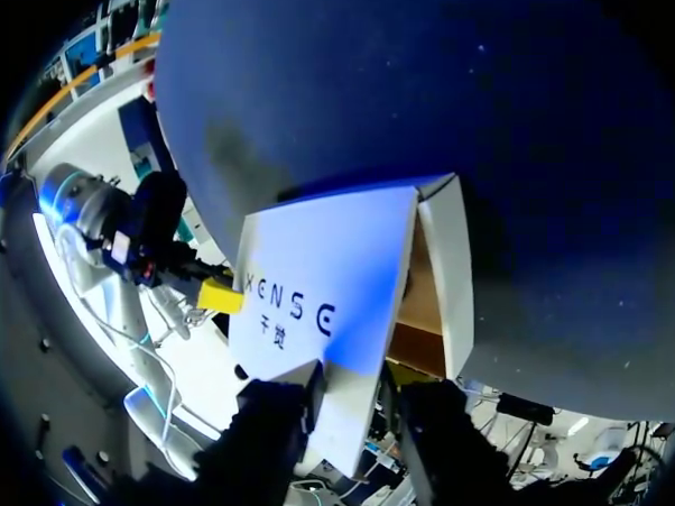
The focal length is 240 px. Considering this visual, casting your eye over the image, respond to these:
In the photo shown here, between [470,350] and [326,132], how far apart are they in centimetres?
19.4

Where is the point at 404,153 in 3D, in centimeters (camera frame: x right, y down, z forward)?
(3.7, -5.6, 12.0)

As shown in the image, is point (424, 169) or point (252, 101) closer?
point (424, 169)

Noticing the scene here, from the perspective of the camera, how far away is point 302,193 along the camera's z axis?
8.29 inches

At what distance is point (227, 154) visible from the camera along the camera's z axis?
275 mm

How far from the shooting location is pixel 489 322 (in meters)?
0.14

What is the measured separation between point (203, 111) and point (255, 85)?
16.4cm

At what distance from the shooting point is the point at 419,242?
14.7 centimetres

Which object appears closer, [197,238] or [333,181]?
[333,181]

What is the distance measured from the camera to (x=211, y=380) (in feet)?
9.00

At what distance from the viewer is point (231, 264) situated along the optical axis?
0.67 m

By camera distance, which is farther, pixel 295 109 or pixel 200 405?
pixel 200 405

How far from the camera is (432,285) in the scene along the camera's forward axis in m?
0.16

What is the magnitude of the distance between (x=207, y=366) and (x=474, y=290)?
3.64 meters

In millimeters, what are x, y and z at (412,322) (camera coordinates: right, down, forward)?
(69, 64, 203)

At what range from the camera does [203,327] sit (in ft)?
9.03

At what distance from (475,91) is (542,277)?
103mm
